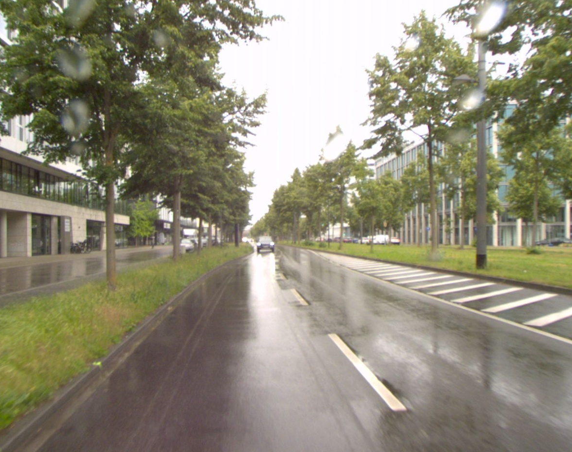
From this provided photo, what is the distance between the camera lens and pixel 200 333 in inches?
287

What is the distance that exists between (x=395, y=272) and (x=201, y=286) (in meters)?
9.09

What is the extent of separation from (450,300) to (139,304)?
7.69 m

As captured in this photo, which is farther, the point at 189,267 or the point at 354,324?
the point at 189,267

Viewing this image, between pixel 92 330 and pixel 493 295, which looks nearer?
pixel 92 330

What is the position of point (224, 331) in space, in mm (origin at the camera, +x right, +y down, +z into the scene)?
(-1099, 1845, 7569)

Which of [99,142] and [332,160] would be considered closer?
[99,142]

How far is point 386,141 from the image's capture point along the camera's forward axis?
22462 mm

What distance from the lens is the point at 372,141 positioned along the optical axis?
23.3 meters

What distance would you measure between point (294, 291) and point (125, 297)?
5.81m

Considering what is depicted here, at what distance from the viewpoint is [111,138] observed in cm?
1031

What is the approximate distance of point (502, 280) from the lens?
47.1 ft

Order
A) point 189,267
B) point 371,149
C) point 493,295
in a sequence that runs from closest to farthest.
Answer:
point 493,295 < point 189,267 < point 371,149

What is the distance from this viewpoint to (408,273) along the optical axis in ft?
63.9

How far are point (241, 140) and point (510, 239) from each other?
76.8 metres

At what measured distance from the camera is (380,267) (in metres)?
23.1

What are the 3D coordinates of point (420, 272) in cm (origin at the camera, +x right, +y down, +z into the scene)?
(553, 196, 1919)

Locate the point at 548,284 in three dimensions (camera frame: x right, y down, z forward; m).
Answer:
(7.63, 1.74, 13.92)

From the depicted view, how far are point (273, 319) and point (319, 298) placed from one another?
3186mm

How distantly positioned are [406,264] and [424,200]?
104 ft

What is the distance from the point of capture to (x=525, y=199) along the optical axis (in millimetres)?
51315

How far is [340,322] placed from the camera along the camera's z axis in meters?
8.72

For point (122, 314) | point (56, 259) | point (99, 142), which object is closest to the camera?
point (122, 314)
